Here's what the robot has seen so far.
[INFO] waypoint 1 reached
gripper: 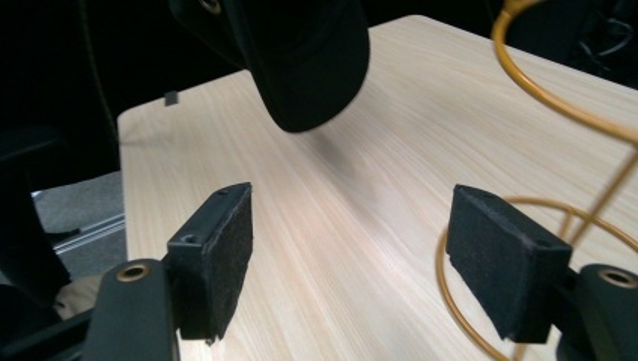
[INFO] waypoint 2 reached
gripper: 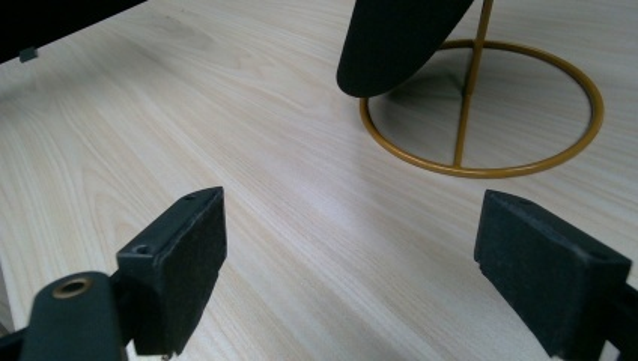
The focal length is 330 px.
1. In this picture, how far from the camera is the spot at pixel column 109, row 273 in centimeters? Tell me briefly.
Maybe 19.5 cm.
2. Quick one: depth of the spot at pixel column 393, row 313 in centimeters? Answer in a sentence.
The spot at pixel column 393, row 313 sits about 15.3 cm away.
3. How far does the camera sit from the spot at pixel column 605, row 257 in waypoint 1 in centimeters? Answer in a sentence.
The depth is 25.5 cm.
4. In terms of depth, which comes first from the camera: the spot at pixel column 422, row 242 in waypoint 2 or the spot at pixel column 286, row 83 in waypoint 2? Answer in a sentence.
It's the spot at pixel column 422, row 242 in waypoint 2.
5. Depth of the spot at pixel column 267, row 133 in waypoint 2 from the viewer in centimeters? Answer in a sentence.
Its depth is about 25.8 cm.
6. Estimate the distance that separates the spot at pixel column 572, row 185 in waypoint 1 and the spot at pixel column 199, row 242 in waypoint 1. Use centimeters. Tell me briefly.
~36.1 cm
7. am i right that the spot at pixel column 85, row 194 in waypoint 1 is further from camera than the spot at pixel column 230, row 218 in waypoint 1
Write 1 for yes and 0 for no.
1
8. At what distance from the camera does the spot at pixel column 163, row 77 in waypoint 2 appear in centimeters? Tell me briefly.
35.4 cm or so.
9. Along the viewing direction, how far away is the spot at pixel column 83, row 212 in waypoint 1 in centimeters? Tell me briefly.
Roughly 129.0 cm from the viewpoint.
